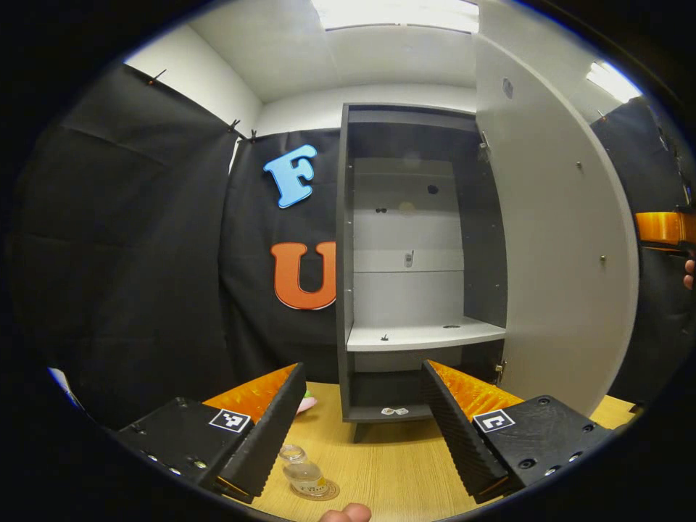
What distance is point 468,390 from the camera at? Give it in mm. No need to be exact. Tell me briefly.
Relative to the camera, point 468,390 sits at a depth of 93 mm.

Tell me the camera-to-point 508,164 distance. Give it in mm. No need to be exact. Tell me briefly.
The distance from the camera to point 508,164 is 354 mm.

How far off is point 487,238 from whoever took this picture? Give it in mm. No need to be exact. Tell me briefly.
Measured from the camera, point 487,238 is 493 mm away.

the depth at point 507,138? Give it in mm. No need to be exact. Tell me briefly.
In this image, the depth of point 507,138 is roughly 333 mm.

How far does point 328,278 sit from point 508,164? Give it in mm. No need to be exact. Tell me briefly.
Point 508,164 and point 328,278 are 702 mm apart.

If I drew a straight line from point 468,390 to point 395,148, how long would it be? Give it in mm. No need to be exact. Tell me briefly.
The Euclidean distance from point 468,390 to point 395,148 measures 710 mm.

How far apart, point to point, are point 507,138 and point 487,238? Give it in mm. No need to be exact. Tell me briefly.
The distance from point 507,138 to point 487,238 is 283 mm.

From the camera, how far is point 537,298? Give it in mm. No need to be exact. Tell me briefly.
Point 537,298 lies at roughly 293 mm from the camera.

